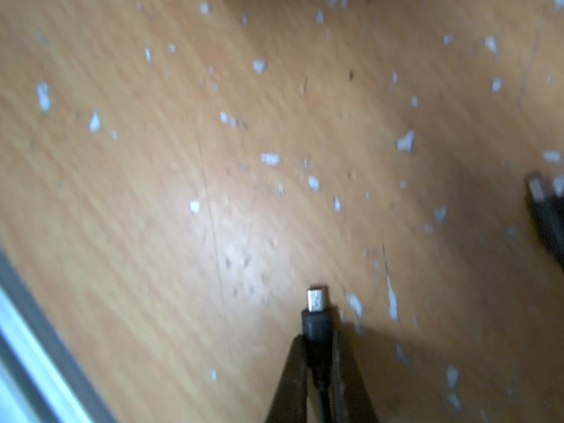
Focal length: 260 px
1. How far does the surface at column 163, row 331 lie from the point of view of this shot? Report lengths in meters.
The depth is 0.112 m.
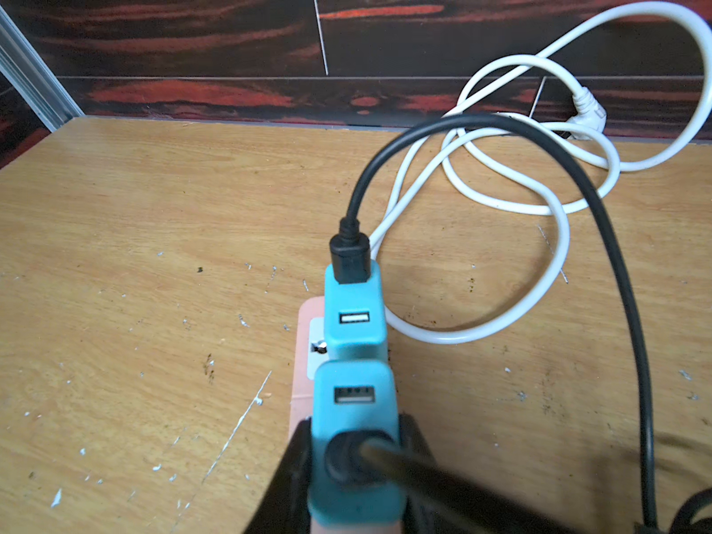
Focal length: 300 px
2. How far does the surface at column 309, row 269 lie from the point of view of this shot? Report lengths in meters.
The depth is 0.233 m.
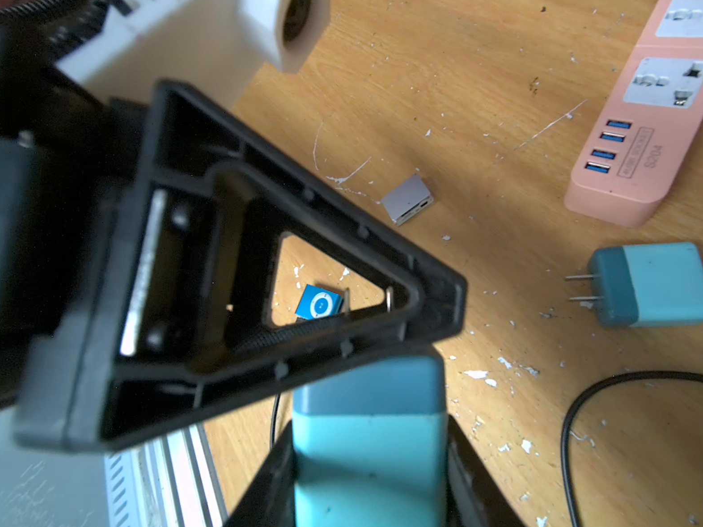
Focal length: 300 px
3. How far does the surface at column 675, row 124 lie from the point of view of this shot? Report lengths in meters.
The depth is 0.171 m.
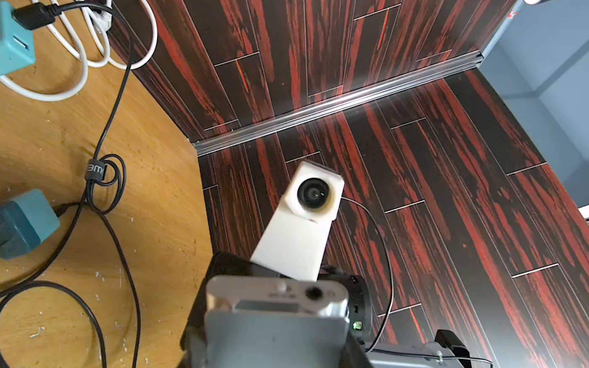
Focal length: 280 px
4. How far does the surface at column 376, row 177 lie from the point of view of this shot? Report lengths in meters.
The depth is 0.837 m.
